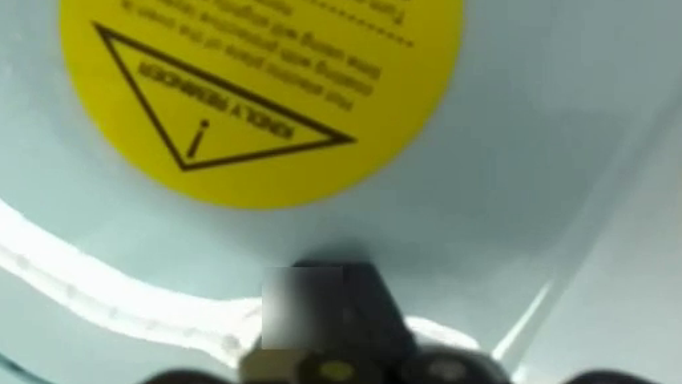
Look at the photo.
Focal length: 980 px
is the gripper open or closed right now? Can't tell for sure, the dark parts at the bottom edge are too blurry and partly cut off.
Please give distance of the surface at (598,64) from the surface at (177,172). 7.0 centimetres
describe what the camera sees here A close-up of a pale, glossy surface with a round yellow sticker printed with a triangle and upside-down text, plus a blurry dark object at the bottom edge.
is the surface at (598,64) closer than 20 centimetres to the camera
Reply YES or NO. YES
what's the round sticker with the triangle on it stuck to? a smooth, pale grey-blue surface
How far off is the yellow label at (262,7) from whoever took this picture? 15.7 centimetres
